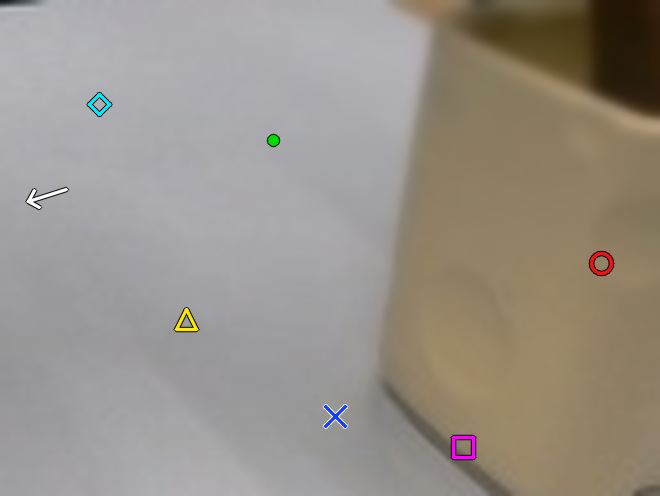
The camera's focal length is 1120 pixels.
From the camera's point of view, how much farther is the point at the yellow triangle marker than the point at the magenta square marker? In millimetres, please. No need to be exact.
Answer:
52 mm.
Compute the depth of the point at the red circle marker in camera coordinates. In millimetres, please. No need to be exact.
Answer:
242 mm.
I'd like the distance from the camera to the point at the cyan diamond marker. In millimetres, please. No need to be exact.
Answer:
475 mm.
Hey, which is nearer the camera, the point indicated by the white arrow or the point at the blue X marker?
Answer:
The point at the blue X marker.
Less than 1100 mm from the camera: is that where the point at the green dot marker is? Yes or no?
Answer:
Yes.
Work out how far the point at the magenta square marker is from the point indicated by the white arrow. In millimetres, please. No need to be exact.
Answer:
189 mm.
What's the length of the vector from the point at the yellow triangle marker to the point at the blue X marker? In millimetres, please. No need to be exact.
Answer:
62 mm.
